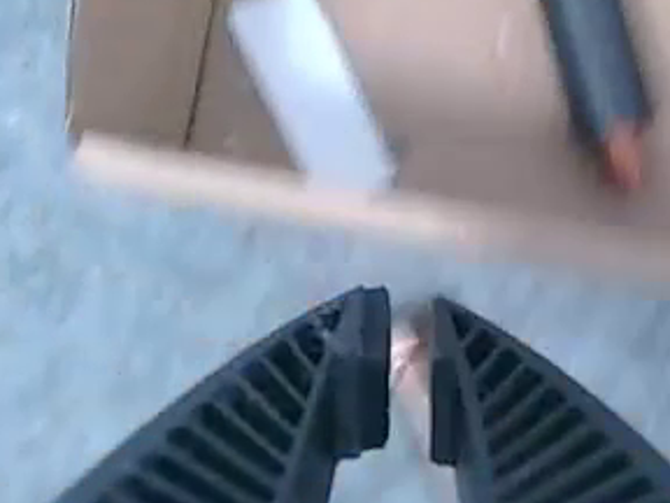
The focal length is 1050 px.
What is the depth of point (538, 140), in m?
0.23
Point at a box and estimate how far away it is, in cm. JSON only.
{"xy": [547, 236], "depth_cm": 16.1}
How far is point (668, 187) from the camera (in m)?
0.23
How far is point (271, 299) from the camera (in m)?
0.23
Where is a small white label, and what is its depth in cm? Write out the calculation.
Position in the image: (310, 80)
Opposite edges: (269, 113), (354, 73)
Size in the image = √((354 - 269)² + (113 - 73)²) = 94 px
Real size ≈ 2.0 cm
Depth = focal length × real size / size in the image = 1050 × 2.0 / 94 = 22.3 cm
